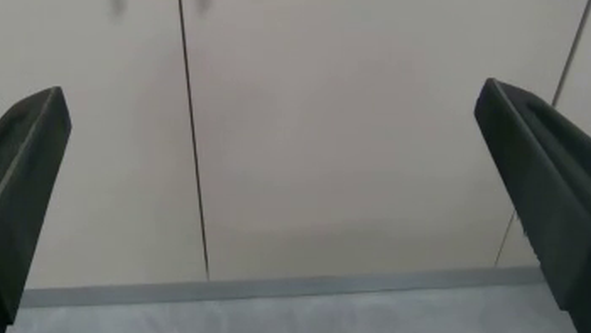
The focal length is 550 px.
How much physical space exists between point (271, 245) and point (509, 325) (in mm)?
376

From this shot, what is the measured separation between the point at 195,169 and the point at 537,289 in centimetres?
57.3

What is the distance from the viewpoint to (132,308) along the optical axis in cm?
80.6

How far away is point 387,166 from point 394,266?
0.620 ft

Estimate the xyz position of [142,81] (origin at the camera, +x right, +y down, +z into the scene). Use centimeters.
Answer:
(-15.8, -8.7, 54.4)

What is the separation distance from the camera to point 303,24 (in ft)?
1.75

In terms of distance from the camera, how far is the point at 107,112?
56.1cm

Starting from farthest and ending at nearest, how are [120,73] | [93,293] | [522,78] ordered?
[93,293], [522,78], [120,73]

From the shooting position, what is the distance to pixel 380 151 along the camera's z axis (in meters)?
0.65

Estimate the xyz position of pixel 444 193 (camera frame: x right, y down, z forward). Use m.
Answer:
(0.186, 0.033, 0.716)

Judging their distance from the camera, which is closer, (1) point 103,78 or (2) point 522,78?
(1) point 103,78

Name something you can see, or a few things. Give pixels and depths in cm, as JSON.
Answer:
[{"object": "doors", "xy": [186, 68], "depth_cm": 54.4}]

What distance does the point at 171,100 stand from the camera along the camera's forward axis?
564mm

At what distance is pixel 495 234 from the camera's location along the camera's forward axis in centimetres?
78.5

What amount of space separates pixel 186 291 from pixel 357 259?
0.829ft

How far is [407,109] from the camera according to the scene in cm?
62.0

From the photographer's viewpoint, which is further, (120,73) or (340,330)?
(340,330)

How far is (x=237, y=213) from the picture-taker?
68.6 centimetres
